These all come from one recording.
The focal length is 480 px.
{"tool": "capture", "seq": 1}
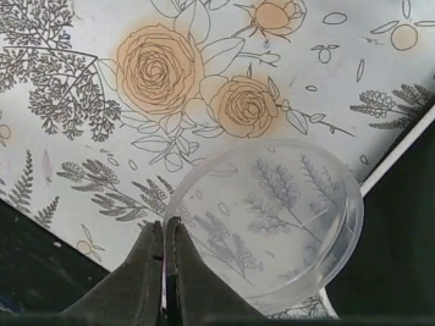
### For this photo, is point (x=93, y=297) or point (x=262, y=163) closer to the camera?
Point (x=93, y=297) is closer.

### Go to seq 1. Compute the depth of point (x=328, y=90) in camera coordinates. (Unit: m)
0.195 m from the camera.

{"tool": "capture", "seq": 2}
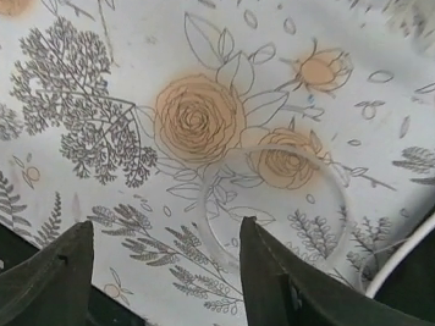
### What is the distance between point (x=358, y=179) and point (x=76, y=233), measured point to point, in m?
Around 0.123 m.

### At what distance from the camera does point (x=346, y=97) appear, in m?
About 0.194 m from the camera.

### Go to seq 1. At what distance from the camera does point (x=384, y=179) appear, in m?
Maybe 0.183 m.

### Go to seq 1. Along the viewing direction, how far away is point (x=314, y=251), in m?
Roughly 0.204 m from the viewpoint.

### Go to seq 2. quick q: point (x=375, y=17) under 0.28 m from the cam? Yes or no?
yes

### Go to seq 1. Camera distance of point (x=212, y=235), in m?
Approximately 0.219 m.

